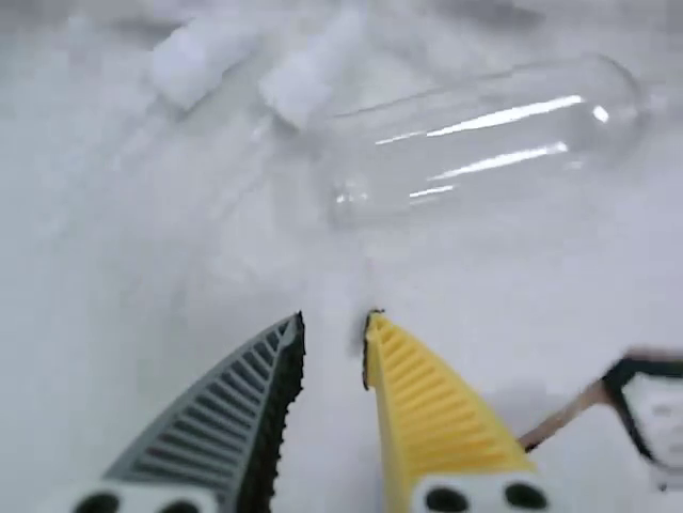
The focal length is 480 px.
the bottle @ column 480, row 133 to point column 454, row 134 dist (centimeters) ... 1
point column 428, row 73 depth (from camera) (centimeters) ... 18
how much farther point column 301, row 424 is than point column 424, row 169 (centimeters) ... 4
